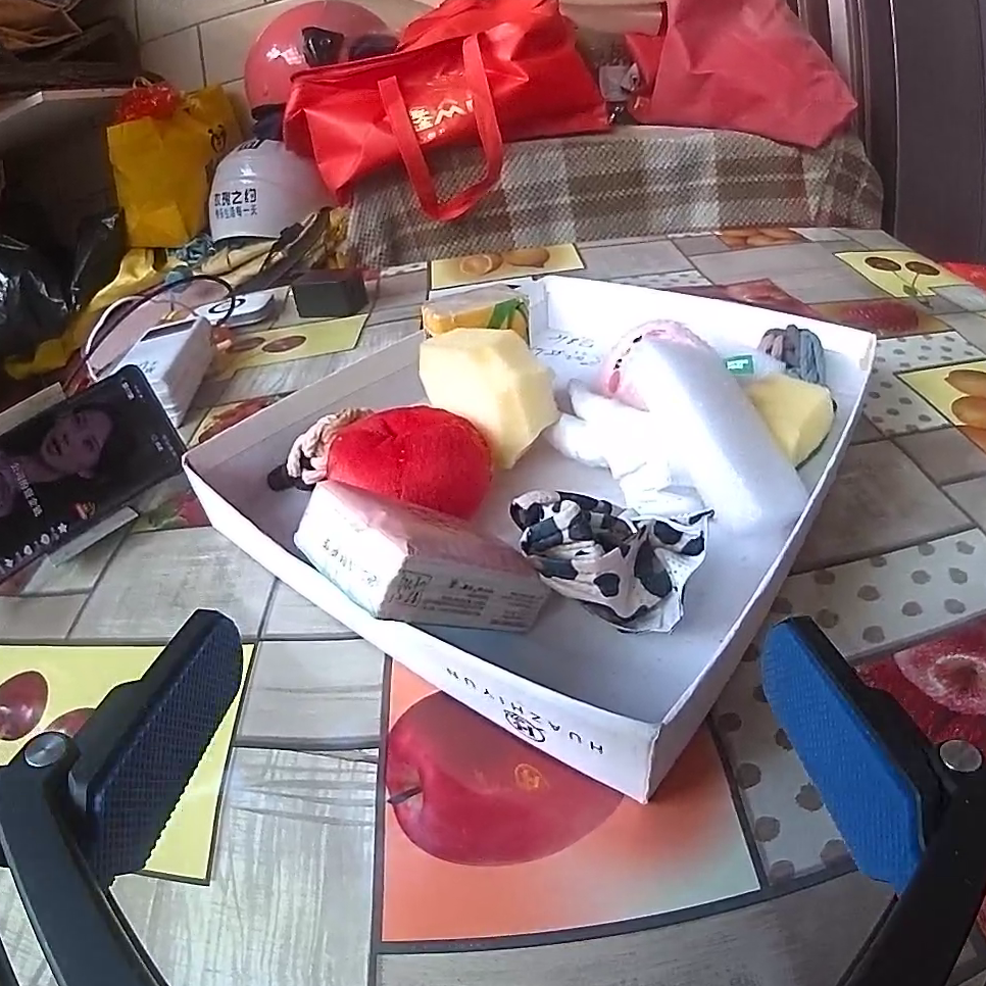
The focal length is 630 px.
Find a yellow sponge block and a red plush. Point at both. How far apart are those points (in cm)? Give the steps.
Yellow sponge block: at (487, 389), depth: about 26.5 cm
Red plush: at (412, 455), depth: about 24.3 cm
Difference across the image: about 4.0 cm
Depth difference = 26.5 - 24.3 = 2.2 cm
Straight-line distance = sqrt(difference across the image^2 + depth difference^2) = sqrt(4.0^2 + 2.2^2) = 4.6 cm
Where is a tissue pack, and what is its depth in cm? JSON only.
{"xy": [424, 569], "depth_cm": 16.8}
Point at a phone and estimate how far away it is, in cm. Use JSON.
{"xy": [45, 483], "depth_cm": 27.8}
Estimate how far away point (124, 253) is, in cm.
85.3
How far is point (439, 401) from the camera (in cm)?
29.1
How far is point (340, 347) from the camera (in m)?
0.51
